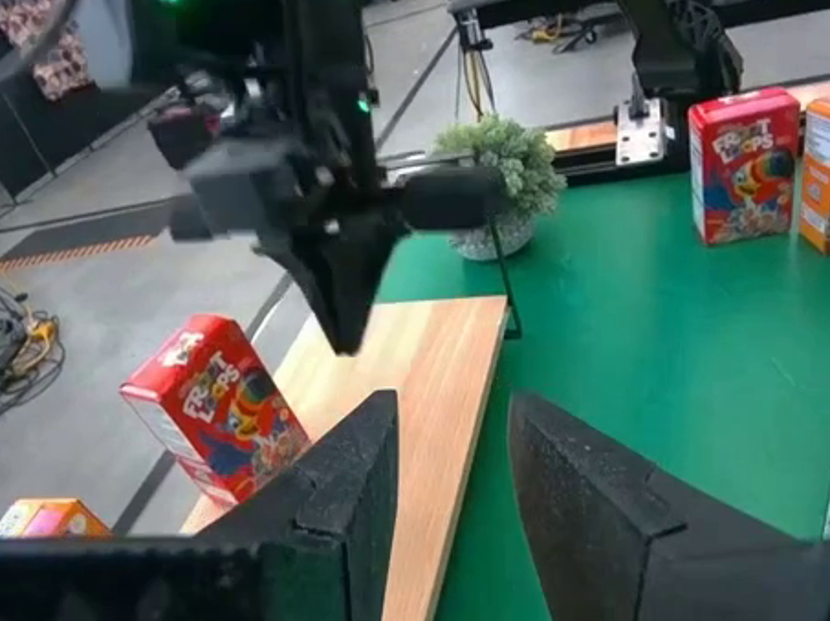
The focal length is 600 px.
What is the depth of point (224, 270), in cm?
279.4
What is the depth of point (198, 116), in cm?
383.4
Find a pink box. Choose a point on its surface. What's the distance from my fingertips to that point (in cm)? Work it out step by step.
Where the fingertips would meet: pixel (456, 415), depth ≈ 11.0 cm
Pink box: pixel (215, 407), depth ≈ 37.9 cm
Forward = object depth - fingertip depth = 37.9 - 11.0 = 26.9 cm
Right of the fingertips ≈ -12.9 cm
Down from the fingertips ≈ 4.2 cm
Straight-line distance = sqrt(forward^2 + right^2 + down^2) = sqrt(26.9^2 + (-12.9)^2 + 4.2^2) = 30.1 cm
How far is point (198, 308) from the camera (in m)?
2.580
